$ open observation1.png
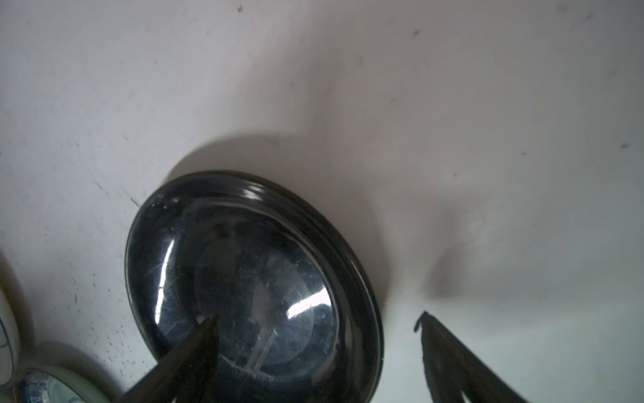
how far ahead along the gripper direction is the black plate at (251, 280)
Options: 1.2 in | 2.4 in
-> 1.2 in
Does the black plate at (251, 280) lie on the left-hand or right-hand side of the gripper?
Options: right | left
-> left
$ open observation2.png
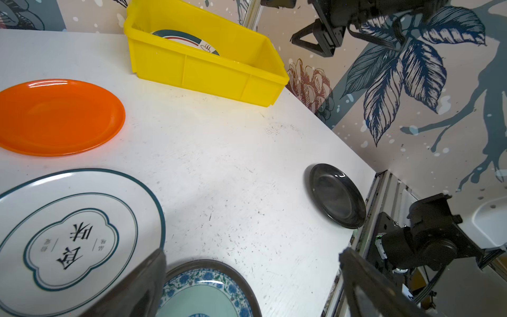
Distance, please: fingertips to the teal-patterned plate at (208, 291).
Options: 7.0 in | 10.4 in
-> 7.0 in
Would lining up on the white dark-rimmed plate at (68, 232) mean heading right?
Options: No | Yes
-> No
